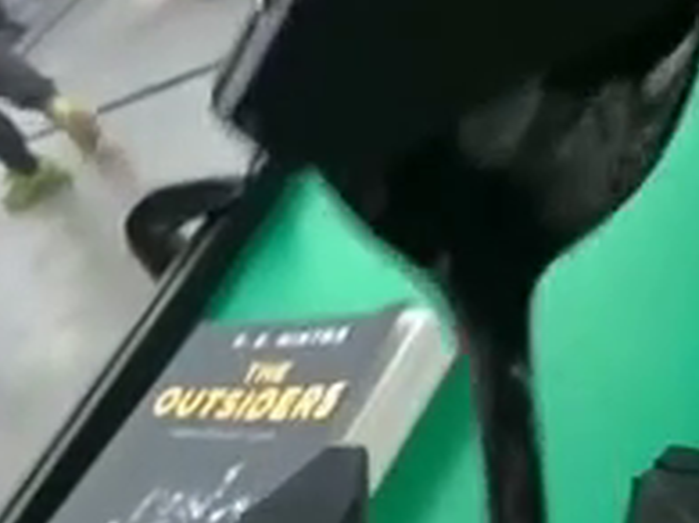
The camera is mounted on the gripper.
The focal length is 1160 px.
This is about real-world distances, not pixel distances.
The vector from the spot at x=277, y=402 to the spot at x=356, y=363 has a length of 4 cm.
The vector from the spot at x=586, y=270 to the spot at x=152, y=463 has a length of 18 cm.
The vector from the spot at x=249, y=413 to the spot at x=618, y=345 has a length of 14 cm.
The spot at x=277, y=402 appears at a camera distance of 43 cm.
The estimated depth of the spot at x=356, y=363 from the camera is 42 cm.
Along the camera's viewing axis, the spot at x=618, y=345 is 38 cm out.
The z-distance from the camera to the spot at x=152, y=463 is 45 cm.
